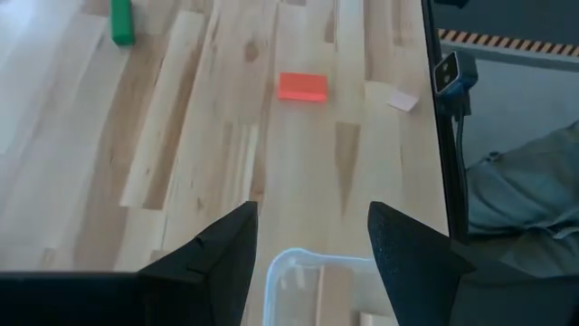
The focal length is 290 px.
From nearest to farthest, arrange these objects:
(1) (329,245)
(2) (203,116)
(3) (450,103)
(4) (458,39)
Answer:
(1) (329,245)
(2) (203,116)
(3) (450,103)
(4) (458,39)

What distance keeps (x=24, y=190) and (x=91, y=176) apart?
0.064 m

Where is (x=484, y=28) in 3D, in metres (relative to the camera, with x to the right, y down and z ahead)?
(1.077, -0.762, 1.615)

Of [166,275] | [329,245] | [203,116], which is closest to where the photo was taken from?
[166,275]

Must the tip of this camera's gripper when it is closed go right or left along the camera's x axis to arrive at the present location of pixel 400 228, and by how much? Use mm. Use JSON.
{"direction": "right", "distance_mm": 21}

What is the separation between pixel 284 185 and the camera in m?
0.331

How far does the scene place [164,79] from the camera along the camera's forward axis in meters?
0.365

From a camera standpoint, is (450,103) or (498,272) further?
(450,103)

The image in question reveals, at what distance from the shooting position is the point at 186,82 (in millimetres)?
366

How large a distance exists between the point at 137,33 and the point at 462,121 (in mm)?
431

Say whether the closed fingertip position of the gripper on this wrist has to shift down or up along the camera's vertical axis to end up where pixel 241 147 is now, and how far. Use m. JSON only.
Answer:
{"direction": "up", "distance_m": 0.040}

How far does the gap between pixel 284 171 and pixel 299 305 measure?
141 mm

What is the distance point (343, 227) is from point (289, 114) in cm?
15.0

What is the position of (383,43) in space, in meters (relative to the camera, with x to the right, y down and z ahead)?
(0.134, -0.177, 0.425)

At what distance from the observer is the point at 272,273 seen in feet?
0.969

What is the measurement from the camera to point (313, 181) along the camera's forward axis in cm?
33.6

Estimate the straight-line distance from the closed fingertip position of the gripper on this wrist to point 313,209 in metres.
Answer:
0.218

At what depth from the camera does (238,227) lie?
8.0 cm

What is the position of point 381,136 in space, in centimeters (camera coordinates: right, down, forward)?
(11.3, -3.7, 36.8)

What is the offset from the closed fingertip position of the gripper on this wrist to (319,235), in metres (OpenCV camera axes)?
(0.021, 0.056, 0.205)

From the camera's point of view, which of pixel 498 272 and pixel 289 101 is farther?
pixel 289 101

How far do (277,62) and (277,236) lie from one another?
228 millimetres

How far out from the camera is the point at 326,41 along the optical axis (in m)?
0.415

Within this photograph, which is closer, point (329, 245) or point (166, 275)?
point (166, 275)

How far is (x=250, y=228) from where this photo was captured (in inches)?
3.54

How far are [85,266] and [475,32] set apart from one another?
1.997m

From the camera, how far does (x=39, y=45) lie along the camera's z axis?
0.363 m
